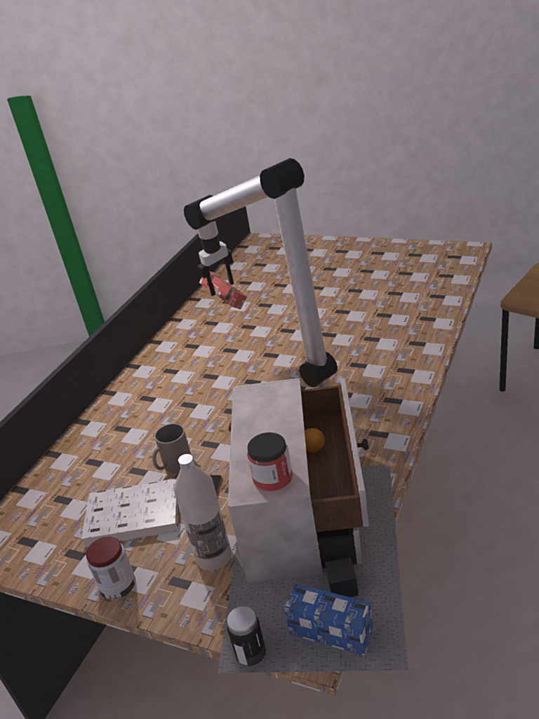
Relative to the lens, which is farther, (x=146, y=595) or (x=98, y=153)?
(x=98, y=153)

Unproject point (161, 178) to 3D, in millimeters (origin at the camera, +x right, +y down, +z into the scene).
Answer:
(-563, -938, 3701)

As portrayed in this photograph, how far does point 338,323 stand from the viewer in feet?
8.108

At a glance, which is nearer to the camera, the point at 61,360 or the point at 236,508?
the point at 236,508

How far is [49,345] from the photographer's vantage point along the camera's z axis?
13.714ft

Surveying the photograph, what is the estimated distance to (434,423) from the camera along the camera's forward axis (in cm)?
312.7

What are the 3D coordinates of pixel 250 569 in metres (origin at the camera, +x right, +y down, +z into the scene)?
(-0.043, 0.470, 1.595)

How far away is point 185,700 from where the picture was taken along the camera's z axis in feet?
7.334

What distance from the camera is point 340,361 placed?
2280 millimetres

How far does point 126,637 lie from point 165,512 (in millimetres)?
901

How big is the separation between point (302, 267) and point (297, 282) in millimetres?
42

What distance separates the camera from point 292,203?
5.446 feet

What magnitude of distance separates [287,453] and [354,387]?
2.375 ft

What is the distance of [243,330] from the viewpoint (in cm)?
252.8

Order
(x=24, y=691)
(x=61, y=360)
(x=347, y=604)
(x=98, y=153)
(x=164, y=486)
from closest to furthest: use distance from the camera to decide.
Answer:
(x=347, y=604)
(x=164, y=486)
(x=24, y=691)
(x=98, y=153)
(x=61, y=360)

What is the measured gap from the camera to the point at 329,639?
1.444 m

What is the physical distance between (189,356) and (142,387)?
21.0 cm
